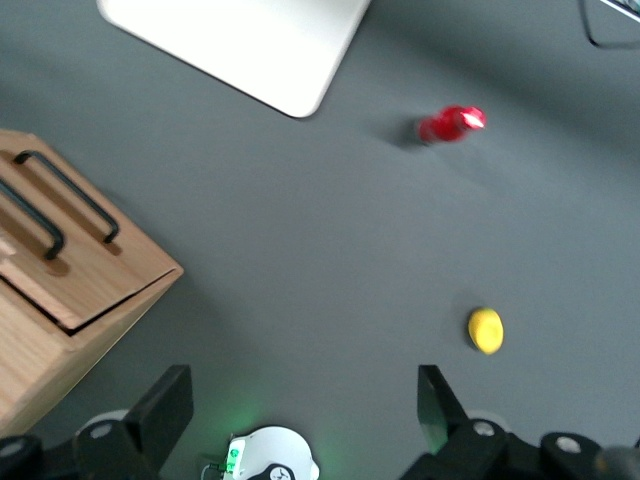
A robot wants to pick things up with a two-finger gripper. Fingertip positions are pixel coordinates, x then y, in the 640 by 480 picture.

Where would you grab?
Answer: [[458, 90], [461, 152]]

